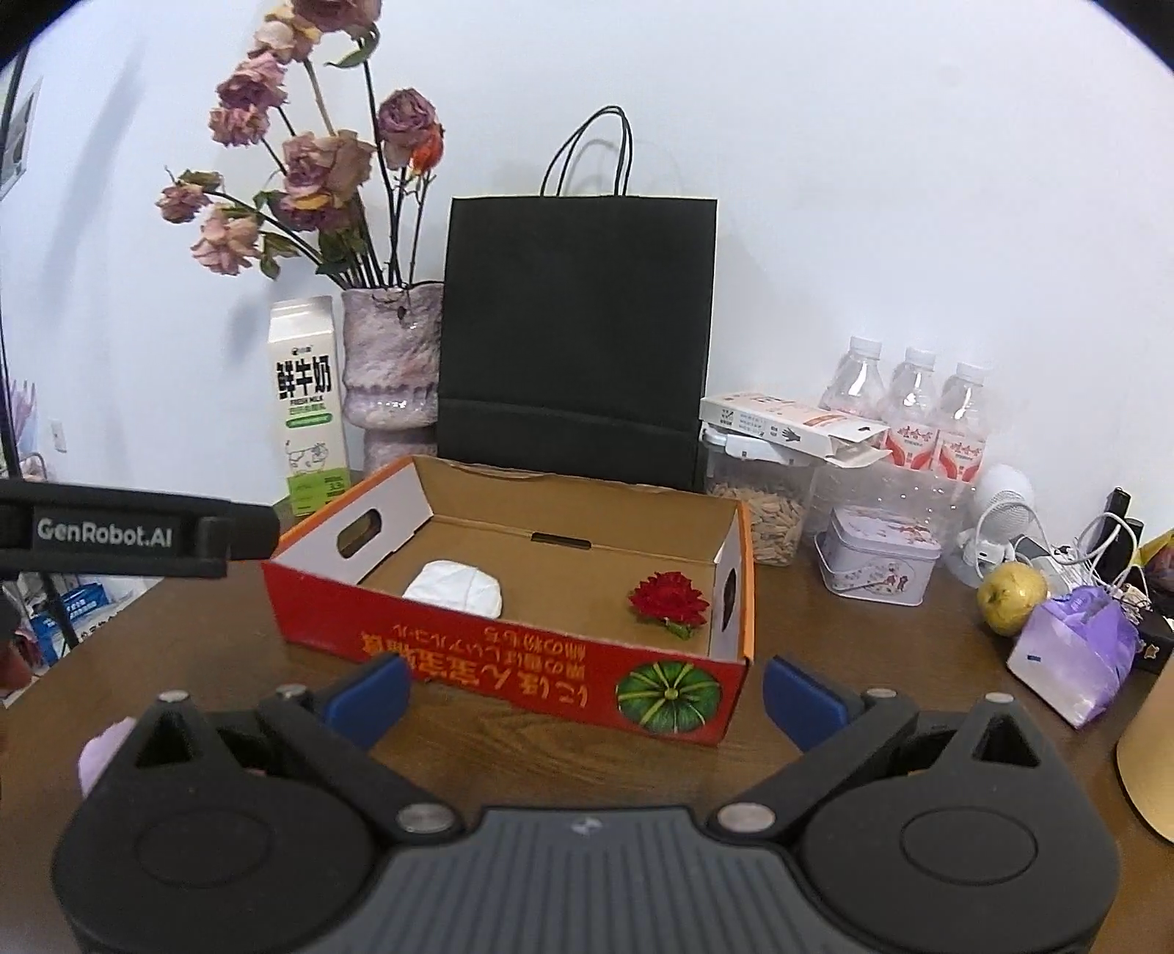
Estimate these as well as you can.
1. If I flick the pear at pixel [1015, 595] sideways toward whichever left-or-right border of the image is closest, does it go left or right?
Right
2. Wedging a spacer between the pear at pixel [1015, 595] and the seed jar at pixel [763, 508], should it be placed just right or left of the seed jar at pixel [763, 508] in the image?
Right
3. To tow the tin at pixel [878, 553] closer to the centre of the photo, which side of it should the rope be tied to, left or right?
Left
